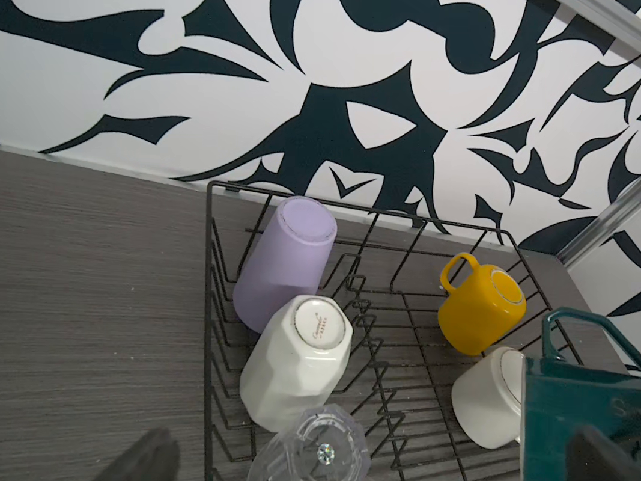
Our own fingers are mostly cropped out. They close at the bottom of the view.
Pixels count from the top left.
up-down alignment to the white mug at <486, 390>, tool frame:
Down: 269 mm
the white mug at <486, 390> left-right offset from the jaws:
Right: 138 mm
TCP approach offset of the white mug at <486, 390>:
261 mm
